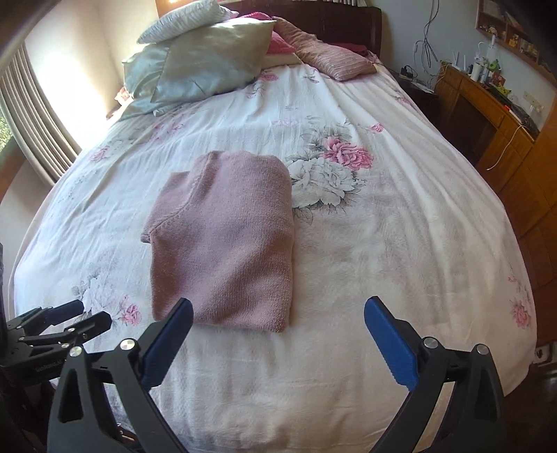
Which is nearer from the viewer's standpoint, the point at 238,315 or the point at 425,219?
the point at 238,315

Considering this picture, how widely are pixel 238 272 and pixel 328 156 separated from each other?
315 millimetres

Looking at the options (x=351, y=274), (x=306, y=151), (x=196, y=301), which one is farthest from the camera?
(x=306, y=151)

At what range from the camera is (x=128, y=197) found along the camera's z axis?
42.2 cm

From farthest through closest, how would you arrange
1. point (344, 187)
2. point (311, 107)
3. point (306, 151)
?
point (311, 107)
point (306, 151)
point (344, 187)

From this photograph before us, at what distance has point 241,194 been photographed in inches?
12.07

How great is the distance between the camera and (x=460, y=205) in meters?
0.35

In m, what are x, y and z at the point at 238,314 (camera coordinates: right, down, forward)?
(-0.055, 0.104, 0.272)

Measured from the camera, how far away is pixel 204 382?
238mm

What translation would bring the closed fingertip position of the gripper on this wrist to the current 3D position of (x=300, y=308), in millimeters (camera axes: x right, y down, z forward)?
(29, 63, 158)

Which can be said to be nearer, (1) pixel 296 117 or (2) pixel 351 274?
(2) pixel 351 274

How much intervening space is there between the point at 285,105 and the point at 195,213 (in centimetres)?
50.0

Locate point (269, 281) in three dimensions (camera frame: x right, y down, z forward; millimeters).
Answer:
(-12, 57, 272)

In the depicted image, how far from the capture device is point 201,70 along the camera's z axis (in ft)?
1.97

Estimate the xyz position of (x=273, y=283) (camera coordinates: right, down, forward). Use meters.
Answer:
(-0.007, 0.059, 0.272)

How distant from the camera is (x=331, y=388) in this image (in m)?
0.23

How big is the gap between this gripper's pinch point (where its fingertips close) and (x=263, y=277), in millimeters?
146

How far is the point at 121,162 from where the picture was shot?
1.633 feet

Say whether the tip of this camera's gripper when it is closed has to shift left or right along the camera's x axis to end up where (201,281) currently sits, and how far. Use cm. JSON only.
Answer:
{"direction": "left", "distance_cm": 10.9}

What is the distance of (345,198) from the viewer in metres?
0.37

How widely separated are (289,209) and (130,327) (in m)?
0.34

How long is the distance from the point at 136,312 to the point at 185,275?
132 millimetres

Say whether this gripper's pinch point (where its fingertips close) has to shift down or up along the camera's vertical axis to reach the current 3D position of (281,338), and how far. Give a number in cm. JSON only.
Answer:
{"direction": "down", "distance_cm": 10.0}

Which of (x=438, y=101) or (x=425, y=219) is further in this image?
(x=438, y=101)

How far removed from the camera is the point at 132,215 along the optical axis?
390 millimetres

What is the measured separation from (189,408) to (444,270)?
0.48 metres

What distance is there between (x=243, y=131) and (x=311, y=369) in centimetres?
51.6
